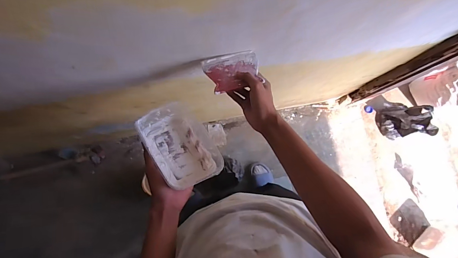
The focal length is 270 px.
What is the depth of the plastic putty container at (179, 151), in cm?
55.0
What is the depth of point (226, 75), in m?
0.576
